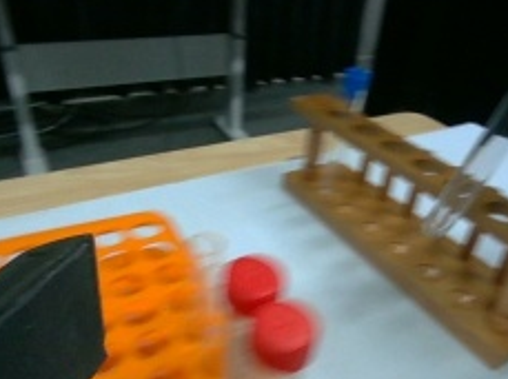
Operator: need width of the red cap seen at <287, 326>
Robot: About 1.9 centimetres
